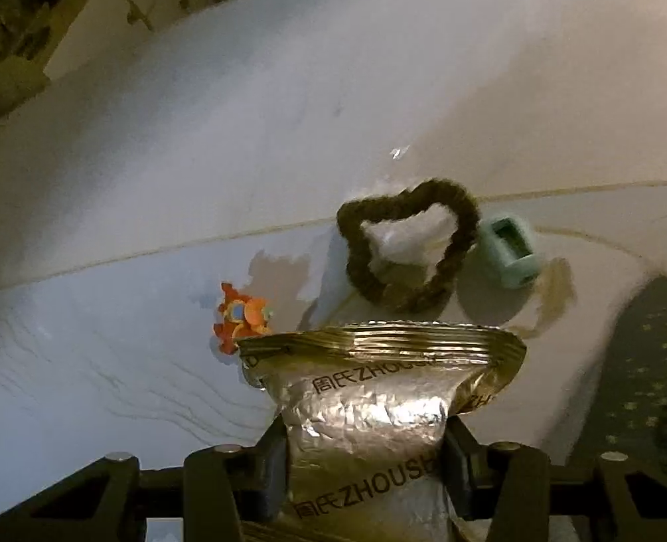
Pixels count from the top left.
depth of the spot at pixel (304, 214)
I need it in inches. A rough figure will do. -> 11 in
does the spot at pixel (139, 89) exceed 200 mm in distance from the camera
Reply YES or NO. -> YES
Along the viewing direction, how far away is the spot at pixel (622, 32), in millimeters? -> 268 mm
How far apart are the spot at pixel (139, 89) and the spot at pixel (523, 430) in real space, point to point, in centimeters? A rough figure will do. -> 44 cm
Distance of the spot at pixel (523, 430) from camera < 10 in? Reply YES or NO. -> YES
